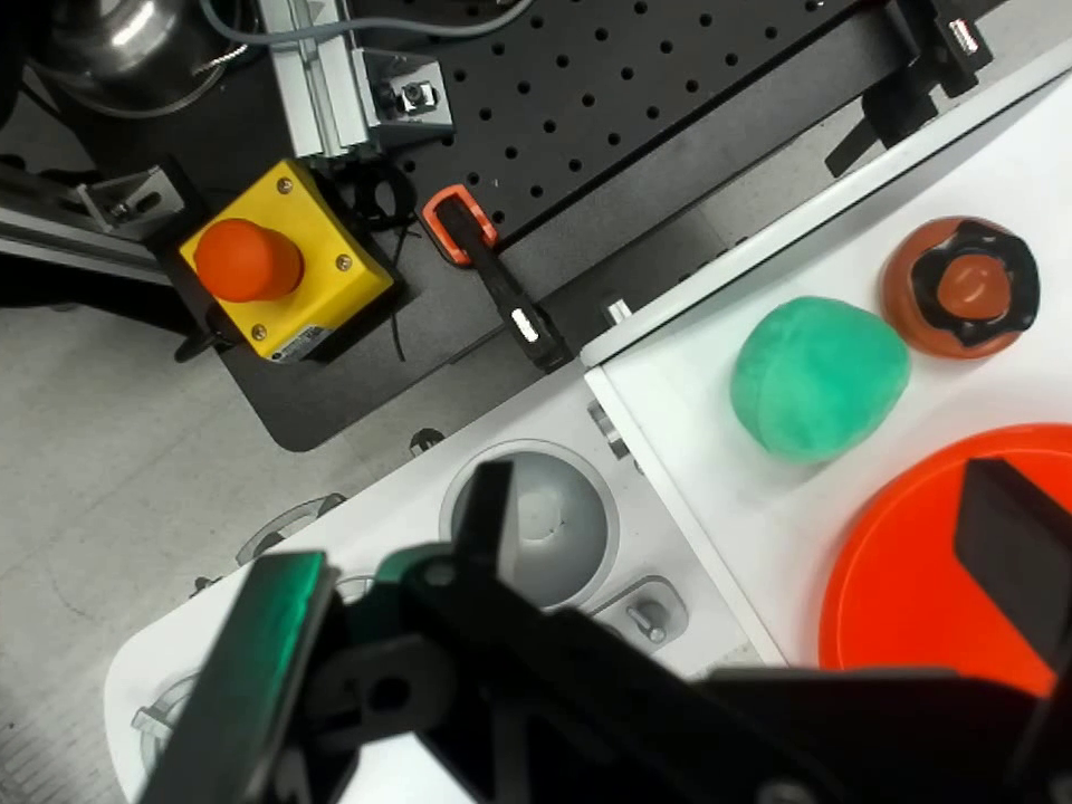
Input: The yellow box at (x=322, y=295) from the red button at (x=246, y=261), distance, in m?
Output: 0.049 m
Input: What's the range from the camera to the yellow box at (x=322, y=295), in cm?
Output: 41.1 cm
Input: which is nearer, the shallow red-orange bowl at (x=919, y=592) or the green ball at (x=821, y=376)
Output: the green ball
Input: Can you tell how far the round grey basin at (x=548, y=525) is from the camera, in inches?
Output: 30.6 in
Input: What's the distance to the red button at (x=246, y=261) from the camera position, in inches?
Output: 14.4 in
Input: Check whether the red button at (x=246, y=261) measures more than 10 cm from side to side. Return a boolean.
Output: false
